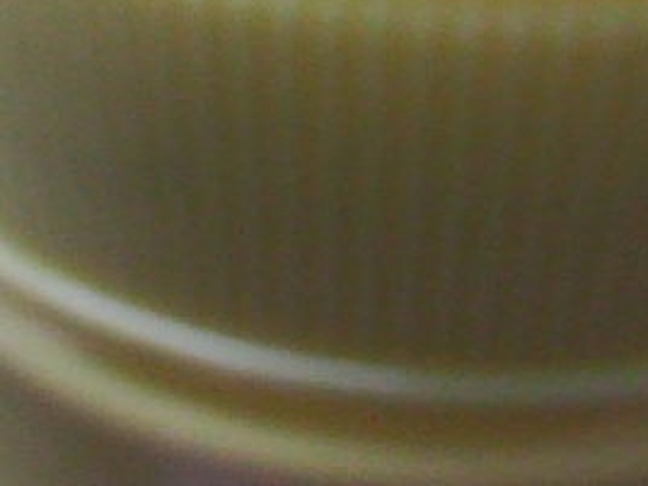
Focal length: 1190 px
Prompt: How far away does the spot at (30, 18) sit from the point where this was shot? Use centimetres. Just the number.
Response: 8.9

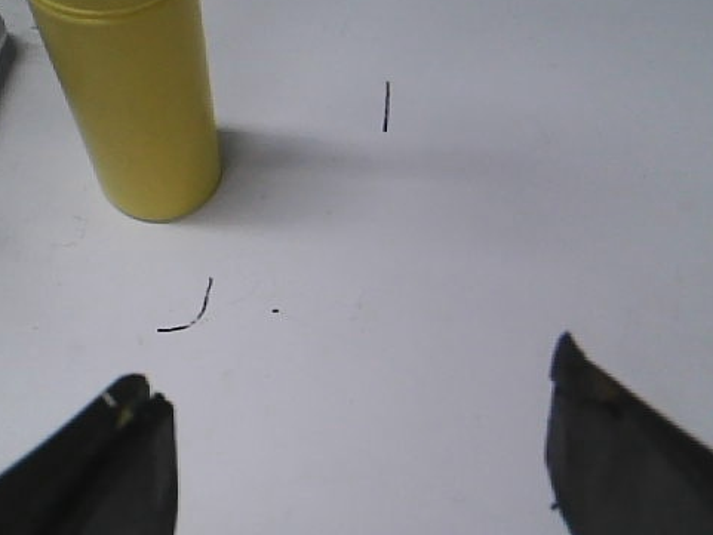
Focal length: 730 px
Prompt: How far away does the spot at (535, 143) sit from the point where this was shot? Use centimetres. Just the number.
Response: 42.2

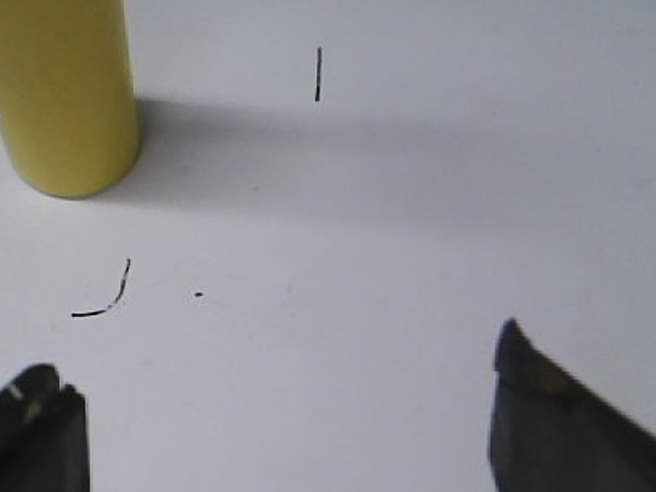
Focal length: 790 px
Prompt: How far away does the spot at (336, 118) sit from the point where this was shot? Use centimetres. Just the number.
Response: 41.5

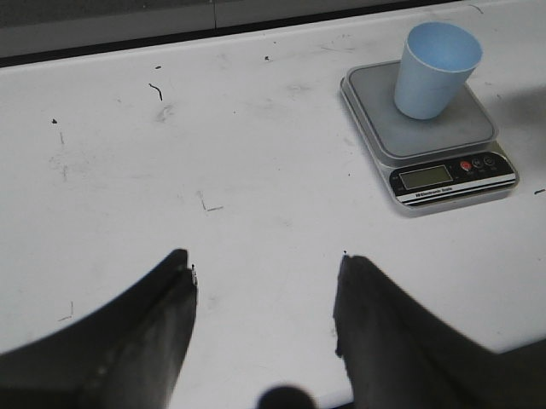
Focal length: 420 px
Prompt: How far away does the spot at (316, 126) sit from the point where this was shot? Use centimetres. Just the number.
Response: 51.5

